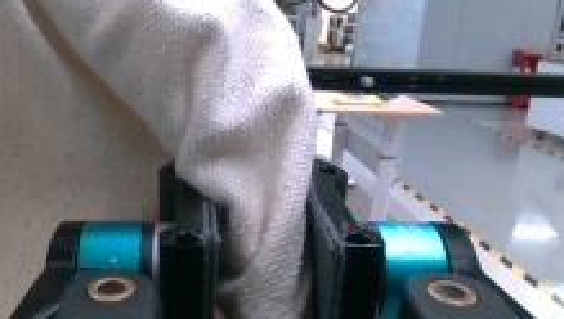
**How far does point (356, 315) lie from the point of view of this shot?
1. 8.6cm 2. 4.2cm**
1

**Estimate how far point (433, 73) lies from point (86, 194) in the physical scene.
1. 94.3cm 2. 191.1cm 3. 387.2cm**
1

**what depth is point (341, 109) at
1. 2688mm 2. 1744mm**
1

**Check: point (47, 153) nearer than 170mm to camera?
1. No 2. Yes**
2

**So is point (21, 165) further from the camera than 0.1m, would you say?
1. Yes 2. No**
1

